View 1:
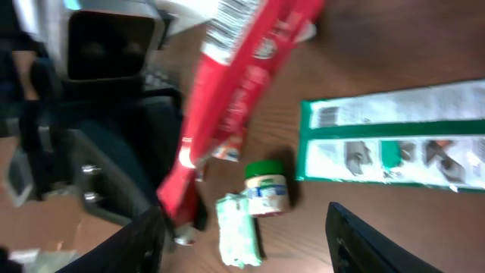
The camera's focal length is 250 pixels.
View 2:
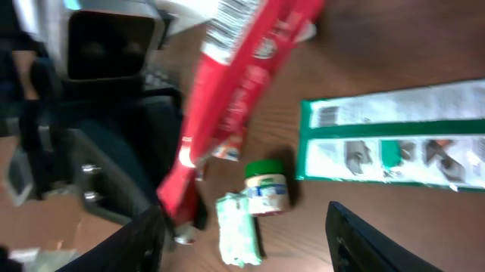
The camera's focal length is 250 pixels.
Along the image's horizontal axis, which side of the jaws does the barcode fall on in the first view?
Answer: right
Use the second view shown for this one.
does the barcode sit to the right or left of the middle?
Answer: right
